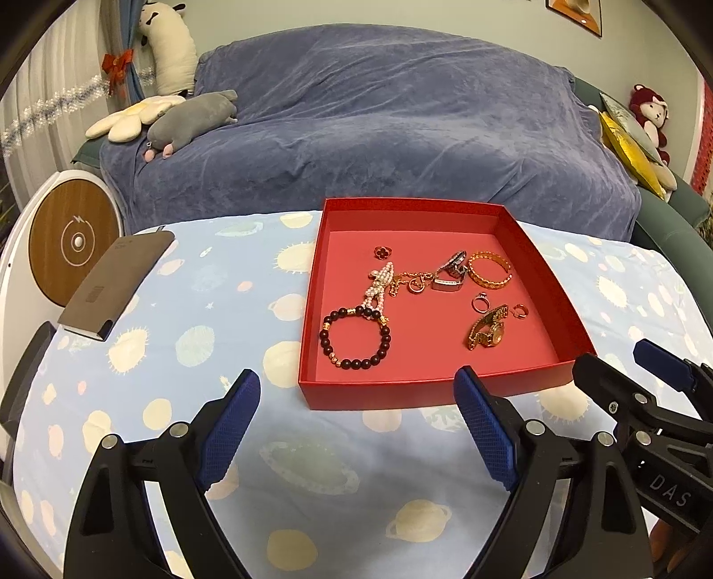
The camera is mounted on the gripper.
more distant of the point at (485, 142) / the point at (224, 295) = The point at (485, 142)
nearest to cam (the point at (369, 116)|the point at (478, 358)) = The point at (478, 358)
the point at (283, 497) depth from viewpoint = 151 millimeters
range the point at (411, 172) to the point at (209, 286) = 648 millimeters
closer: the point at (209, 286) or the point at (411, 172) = The point at (209, 286)
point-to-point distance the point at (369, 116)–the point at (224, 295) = 904 millimeters
